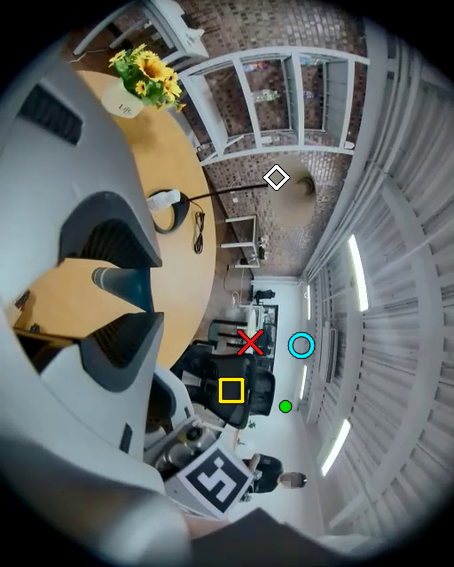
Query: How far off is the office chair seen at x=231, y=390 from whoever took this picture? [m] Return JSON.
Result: {"value_m": 0.76}
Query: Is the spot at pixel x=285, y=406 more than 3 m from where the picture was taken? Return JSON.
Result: {"value": true}
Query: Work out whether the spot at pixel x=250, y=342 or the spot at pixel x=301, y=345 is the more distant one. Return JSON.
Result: {"value": "spot at pixel x=301, y=345"}
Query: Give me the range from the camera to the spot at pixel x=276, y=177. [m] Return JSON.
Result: {"value_m": 0.24}
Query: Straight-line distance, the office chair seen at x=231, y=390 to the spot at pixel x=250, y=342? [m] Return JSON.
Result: {"value_m": 1.53}
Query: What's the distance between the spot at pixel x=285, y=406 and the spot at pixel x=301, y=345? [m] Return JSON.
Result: {"value_m": 2.75}
